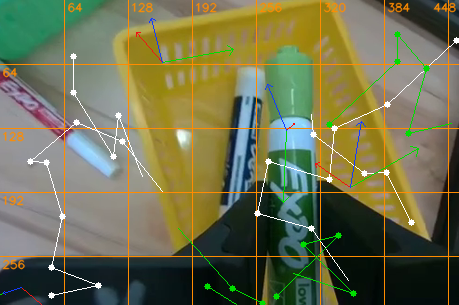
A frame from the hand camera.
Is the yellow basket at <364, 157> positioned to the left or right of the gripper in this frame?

Pretty sure it's right.

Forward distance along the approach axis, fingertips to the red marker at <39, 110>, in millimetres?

About 60 millimeters, forward only.

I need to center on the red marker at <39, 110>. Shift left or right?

Left, judging by the image.

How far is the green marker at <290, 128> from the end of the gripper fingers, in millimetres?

That's about 24 millimeters.

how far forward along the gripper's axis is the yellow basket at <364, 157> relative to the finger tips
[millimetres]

61 millimeters.

